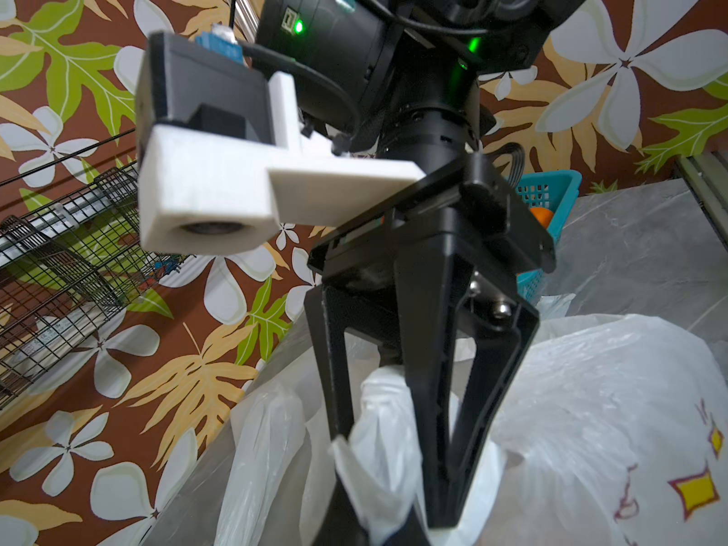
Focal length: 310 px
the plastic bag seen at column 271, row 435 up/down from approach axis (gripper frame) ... down by 17.0 cm
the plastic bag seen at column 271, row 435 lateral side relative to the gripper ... left
